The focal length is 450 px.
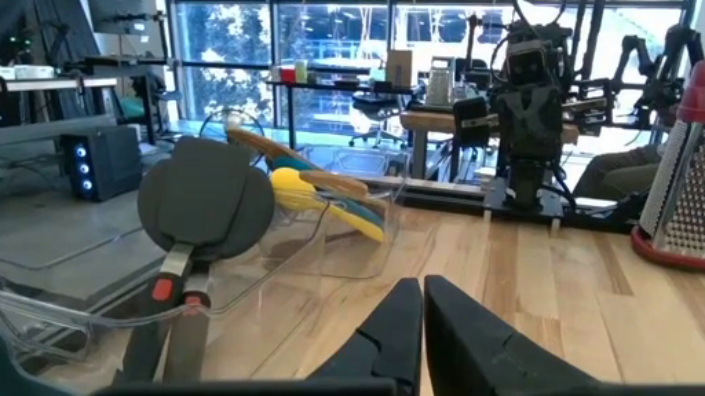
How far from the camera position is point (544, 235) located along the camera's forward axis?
2.138 ft

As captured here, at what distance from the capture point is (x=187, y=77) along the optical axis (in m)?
5.393

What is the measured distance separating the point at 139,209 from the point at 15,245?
9.106ft

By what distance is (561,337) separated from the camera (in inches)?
15.95

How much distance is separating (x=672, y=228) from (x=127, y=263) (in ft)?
8.167

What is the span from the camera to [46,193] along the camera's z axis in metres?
3.515

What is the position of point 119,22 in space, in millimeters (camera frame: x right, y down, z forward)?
(-1902, -1432, 3841)

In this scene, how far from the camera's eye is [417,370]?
0.063 meters

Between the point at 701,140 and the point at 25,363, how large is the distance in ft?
2.405

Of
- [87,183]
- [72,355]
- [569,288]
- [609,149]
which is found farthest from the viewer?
[87,183]

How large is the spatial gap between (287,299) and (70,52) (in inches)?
159.10

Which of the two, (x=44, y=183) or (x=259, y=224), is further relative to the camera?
(x=44, y=183)

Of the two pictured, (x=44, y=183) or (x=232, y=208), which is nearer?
(x=232, y=208)

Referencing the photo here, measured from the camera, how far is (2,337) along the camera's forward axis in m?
0.280

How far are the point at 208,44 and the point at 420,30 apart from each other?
95.73 inches

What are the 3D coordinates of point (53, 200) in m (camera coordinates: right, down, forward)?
(-2.157, 0.020, 3.358)

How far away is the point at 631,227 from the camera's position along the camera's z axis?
2.141 ft

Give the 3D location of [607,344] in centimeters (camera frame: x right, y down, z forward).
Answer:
(23.9, 13.7, 39.2)

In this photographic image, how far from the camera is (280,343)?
0.400 m

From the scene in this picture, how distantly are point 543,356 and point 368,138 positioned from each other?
481.2cm

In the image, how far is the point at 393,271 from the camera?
536mm

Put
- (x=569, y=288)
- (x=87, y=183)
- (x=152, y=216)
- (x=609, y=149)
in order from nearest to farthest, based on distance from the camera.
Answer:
(x=152, y=216), (x=569, y=288), (x=609, y=149), (x=87, y=183)

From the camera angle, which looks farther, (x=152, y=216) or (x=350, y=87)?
(x=350, y=87)
